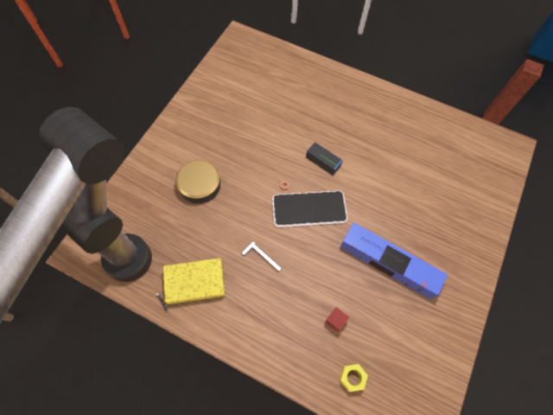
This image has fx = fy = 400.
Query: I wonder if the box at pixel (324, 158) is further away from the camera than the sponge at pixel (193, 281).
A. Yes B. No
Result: A.
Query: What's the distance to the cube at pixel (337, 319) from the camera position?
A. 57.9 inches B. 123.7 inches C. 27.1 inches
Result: C.
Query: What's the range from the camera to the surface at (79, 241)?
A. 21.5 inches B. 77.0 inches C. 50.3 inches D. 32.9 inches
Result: A.
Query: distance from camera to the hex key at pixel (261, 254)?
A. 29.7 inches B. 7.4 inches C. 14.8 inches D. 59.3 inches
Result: A.
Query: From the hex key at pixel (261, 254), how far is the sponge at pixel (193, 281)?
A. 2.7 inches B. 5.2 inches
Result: B.
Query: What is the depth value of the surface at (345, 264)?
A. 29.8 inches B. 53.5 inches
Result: A.
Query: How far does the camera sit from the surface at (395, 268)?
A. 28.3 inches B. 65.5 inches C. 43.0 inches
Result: A.
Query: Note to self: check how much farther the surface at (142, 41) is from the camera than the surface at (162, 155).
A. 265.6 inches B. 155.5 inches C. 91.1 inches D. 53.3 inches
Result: D.
